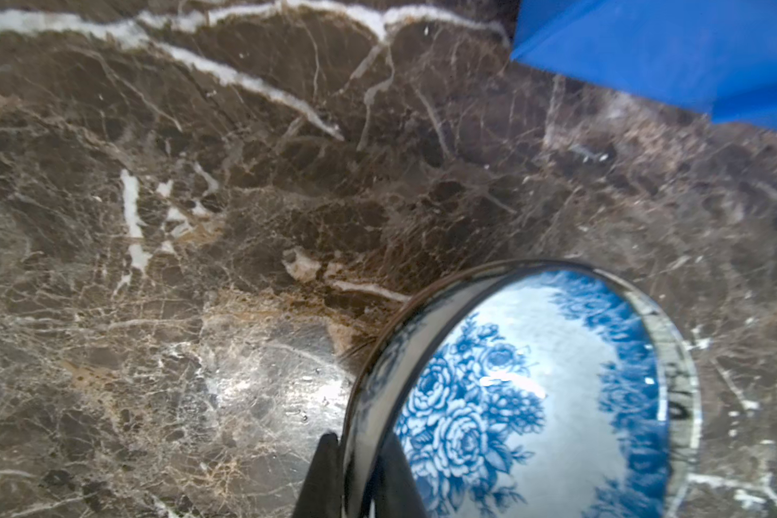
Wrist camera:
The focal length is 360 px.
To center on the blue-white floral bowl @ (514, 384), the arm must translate right.
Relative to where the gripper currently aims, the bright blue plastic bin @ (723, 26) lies 4.2 inches right and 3.8 inches up.
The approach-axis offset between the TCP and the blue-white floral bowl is 1.7 inches.
